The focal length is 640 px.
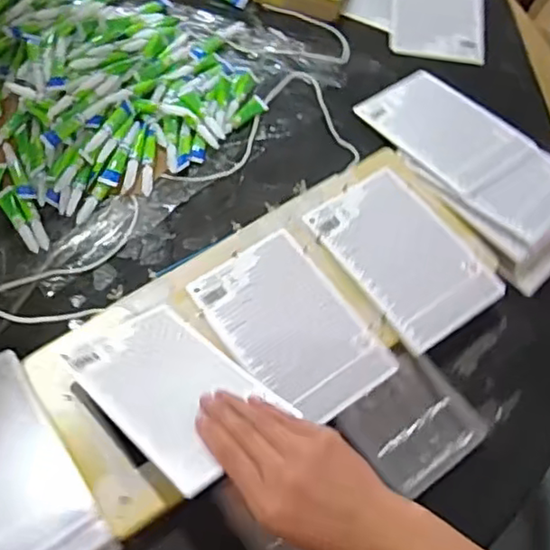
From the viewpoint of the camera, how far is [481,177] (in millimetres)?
686

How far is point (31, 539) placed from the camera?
1.598ft

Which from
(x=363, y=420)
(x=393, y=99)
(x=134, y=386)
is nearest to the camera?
(x=134, y=386)

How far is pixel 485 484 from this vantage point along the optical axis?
590mm

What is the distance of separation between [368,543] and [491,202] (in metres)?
0.394

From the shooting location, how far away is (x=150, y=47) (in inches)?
27.90

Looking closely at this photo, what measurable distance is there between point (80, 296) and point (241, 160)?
0.751ft

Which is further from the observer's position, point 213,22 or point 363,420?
point 213,22

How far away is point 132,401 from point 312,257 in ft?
0.742

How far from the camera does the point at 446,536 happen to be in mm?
406

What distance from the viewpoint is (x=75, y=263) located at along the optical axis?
0.618 metres

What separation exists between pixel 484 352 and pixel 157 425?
341 millimetres

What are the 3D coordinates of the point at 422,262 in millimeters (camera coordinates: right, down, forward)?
(139, -13, 621)

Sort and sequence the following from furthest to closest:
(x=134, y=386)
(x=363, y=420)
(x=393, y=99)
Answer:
(x=393, y=99) → (x=363, y=420) → (x=134, y=386)

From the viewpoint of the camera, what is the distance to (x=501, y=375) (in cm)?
62.4

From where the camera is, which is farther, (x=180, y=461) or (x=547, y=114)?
(x=547, y=114)

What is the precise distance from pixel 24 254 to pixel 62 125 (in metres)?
0.143

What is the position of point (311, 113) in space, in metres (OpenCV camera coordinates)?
(0.041, -0.185, 0.721)

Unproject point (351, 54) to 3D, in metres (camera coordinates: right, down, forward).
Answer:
(0.097, -0.281, 0.803)

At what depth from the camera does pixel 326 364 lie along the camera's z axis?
0.565 m

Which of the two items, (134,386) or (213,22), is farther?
(213,22)

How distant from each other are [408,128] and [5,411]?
1.670 feet

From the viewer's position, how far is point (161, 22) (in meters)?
0.744
